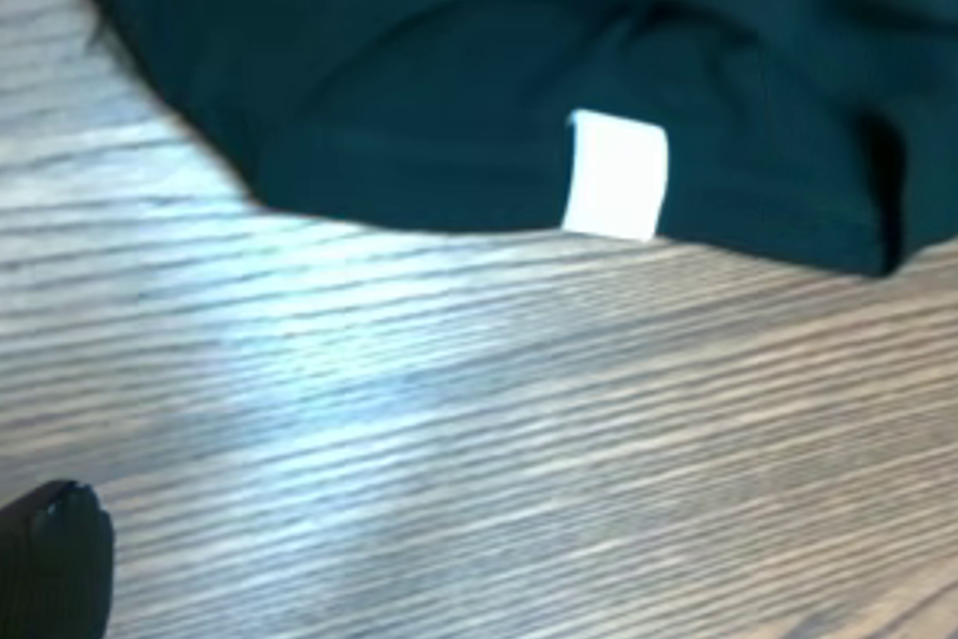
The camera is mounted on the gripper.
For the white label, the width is 2.6 cm.
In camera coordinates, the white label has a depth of 29.2 cm.
